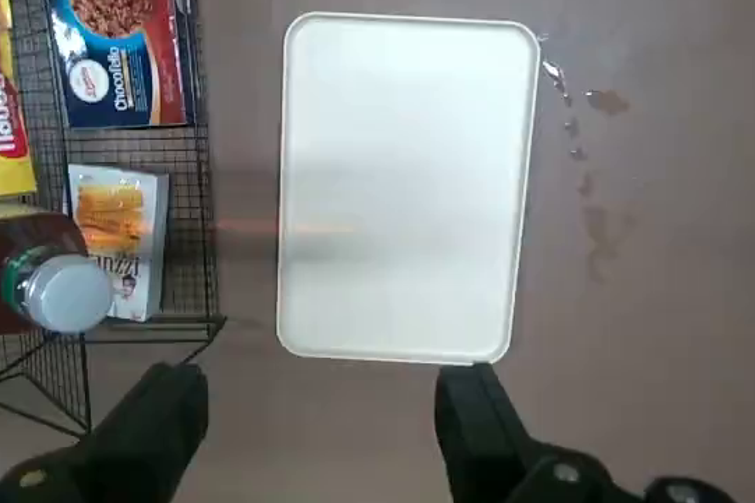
Of the two, the white tray and the blue-and-red cookie box, the one nearest the camera is the blue-and-red cookie box.
Edge to edge, the white tray spans 27 cm.
The distance between the camera and the small packet comes out to 56 cm.
The object referred to as the white tray is roughly 38 cm long.
